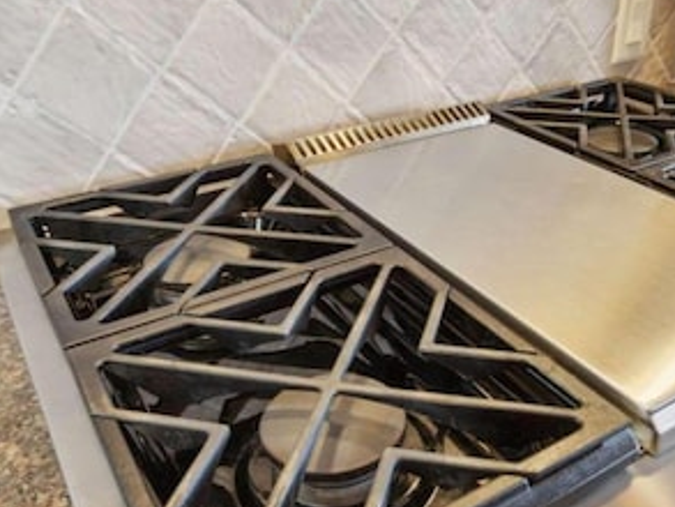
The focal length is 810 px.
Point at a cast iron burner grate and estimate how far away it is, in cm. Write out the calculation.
Location: (332, 448)
Opposite edges: (125, 489), (595, 397)
Apparent size = sqrt((595 - 125)^2 + (489 - 397)^2) = 479 px
True size: about 31.7 cm
Depth = focal length * true size / apparent size = 810 * 31.7 / 479 = 53.6 cm
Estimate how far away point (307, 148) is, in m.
0.829
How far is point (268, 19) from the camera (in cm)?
77.4
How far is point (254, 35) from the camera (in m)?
0.775
